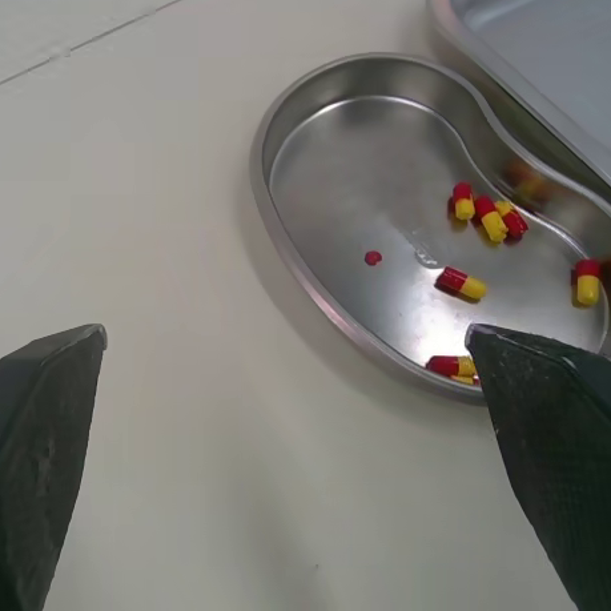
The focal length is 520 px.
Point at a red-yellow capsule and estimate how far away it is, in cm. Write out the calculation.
Pixel: (451, 278)
Endpoints: (440, 274), (485, 292)
Size in the image = sqrt((485 - 440)^2 + (292 - 274)^2) = 48 px
True size: about 1.9 cm
Depth = focal length * true size / size in the image = 520 * 1.9 / 48 = 20.6 cm
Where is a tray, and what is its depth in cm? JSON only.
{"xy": [364, 148], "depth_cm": 25.5}
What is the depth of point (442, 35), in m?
0.254
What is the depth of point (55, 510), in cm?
7.3
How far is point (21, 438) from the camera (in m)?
0.063
